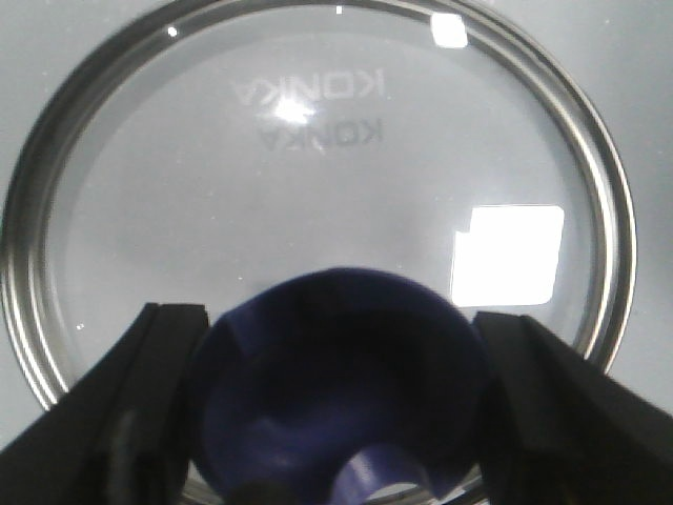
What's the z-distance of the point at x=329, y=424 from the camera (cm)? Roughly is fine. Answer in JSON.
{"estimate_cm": 9}
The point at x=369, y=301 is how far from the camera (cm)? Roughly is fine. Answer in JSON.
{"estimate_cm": 9}
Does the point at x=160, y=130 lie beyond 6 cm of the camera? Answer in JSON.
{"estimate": true}
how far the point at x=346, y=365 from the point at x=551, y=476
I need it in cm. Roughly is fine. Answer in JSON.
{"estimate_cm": 4}
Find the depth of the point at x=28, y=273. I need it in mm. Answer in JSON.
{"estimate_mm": 143}
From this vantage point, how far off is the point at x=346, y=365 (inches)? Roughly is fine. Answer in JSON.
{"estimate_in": 4}
